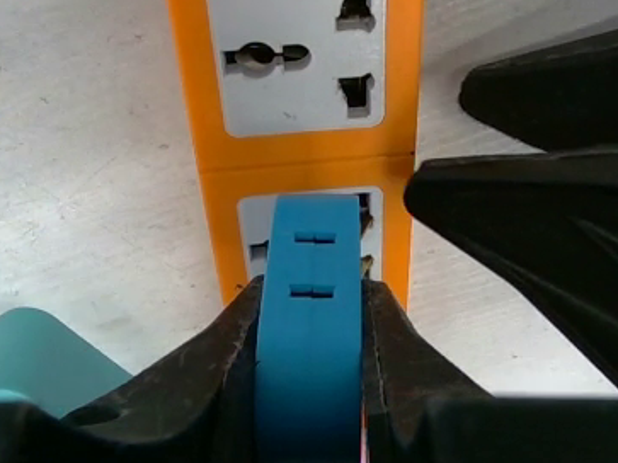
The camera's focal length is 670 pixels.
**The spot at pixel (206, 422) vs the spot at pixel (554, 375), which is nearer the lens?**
The spot at pixel (206, 422).

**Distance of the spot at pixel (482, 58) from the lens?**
16.8 cm.

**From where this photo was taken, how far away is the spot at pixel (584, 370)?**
25.4 cm.

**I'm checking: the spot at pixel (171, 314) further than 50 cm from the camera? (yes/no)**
No.

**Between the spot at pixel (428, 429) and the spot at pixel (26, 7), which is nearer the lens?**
The spot at pixel (428, 429).

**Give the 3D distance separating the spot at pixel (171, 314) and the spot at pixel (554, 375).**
14.6 cm.

